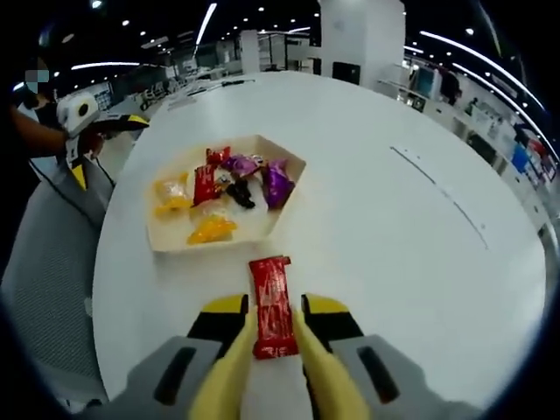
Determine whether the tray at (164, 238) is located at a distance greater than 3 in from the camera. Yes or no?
Yes.
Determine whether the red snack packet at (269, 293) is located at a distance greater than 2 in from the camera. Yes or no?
Yes.
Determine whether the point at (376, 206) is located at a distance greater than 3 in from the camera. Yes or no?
Yes.
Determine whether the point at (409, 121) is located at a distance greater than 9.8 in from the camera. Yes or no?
Yes.
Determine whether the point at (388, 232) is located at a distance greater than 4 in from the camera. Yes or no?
Yes.
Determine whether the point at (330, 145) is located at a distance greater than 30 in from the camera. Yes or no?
No.
